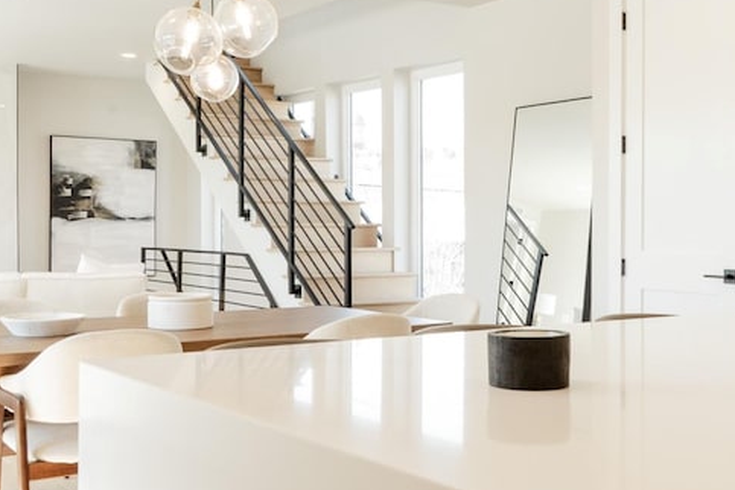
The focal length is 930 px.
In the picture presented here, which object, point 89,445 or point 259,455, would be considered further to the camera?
point 89,445

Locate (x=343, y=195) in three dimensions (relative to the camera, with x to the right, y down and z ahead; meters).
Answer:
(-0.21, -0.43, 8.00)

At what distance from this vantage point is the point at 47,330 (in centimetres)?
327

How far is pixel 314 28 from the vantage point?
28.7 feet

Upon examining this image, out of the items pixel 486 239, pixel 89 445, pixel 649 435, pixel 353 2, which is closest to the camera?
pixel 649 435

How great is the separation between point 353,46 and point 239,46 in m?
4.50

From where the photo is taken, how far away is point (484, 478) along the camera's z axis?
68 cm

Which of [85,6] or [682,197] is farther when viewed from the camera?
[85,6]

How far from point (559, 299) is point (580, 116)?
1.16 m

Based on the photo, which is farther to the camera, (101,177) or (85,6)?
(101,177)

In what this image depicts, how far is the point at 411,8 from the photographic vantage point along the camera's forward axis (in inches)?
295

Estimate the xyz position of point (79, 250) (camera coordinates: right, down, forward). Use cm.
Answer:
(-326, 6, 1059)

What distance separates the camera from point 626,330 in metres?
1.71

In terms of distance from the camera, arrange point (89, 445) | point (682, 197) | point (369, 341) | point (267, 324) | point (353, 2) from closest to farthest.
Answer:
1. point (89, 445)
2. point (369, 341)
3. point (267, 324)
4. point (682, 197)
5. point (353, 2)

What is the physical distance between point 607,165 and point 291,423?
4139mm

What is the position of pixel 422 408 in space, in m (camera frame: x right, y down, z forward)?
(0.06, 0.17, 0.95)

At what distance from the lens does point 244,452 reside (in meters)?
0.90

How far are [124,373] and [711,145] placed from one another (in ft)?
12.0

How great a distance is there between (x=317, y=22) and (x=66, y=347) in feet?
20.7

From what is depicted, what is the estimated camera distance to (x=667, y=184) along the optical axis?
14.6 feet

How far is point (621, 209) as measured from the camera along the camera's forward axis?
4.67m

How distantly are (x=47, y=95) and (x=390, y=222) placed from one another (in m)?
4.91

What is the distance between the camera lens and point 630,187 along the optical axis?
463 centimetres
